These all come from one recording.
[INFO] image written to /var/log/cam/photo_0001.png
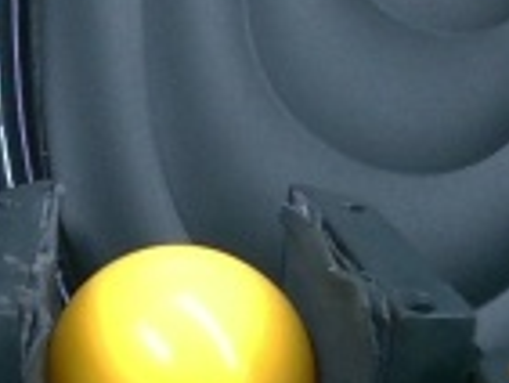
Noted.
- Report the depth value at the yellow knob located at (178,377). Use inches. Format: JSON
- {"value_in": 3.4}
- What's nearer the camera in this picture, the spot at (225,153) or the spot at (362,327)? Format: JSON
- {"value": "spot at (362,327)"}
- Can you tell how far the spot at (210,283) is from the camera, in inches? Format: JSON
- {"value_in": 3.6}
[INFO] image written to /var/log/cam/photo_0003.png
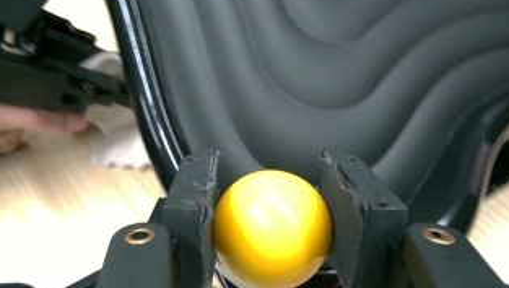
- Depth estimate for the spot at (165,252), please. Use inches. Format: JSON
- {"value_in": 2.5}
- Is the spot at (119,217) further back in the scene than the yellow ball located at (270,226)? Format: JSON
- {"value": true}
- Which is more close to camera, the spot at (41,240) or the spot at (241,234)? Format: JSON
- {"value": "spot at (241,234)"}
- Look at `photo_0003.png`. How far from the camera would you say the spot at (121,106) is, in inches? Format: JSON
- {"value_in": 9.6}
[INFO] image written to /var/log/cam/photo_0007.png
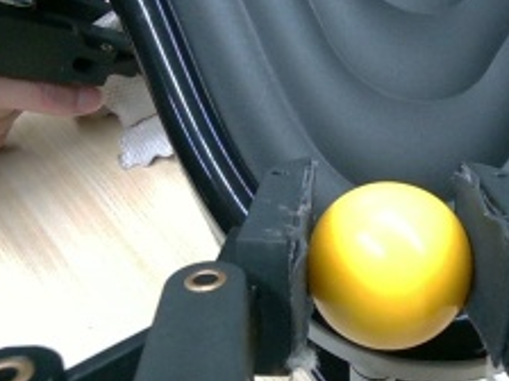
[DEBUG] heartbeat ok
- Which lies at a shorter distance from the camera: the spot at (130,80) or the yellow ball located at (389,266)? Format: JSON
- {"value": "yellow ball located at (389,266)"}
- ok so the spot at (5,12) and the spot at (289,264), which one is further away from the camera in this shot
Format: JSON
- {"value": "spot at (5,12)"}
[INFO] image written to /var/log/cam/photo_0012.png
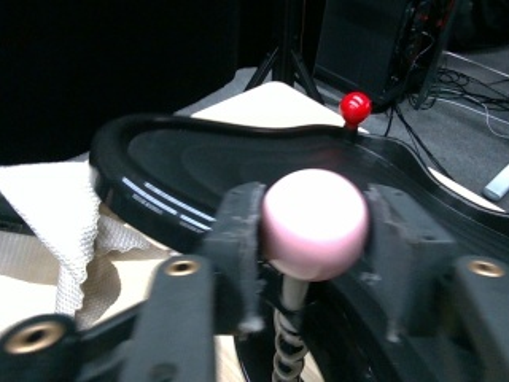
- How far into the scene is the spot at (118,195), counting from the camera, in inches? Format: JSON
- {"value_in": 5.9}
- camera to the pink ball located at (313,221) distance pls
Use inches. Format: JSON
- {"value_in": 3.4}
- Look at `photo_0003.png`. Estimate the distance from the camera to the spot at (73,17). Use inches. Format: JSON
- {"value_in": 14.5}
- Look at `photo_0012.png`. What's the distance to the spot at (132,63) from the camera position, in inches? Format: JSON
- {"value_in": 44.6}
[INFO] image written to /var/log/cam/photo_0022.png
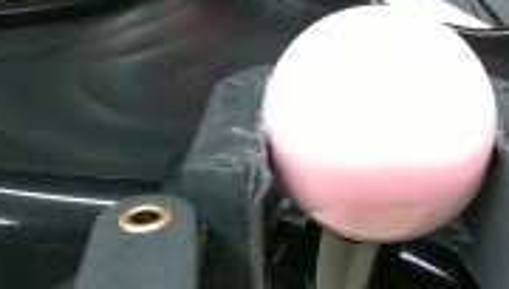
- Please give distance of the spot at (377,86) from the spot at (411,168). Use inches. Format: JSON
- {"value_in": 0.5}
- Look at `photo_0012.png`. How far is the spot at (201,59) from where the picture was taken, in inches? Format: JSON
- {"value_in": 52.8}
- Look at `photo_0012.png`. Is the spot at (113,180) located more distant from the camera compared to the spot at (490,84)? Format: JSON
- {"value": false}
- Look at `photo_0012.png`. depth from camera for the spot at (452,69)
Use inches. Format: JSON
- {"value_in": 76.8}
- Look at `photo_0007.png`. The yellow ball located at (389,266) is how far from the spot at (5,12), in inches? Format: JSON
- {"value_in": 8.0}
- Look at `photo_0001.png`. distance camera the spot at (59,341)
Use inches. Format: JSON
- {"value_in": 3.6}
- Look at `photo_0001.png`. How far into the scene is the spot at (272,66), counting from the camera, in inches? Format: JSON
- {"value_in": 7.0}
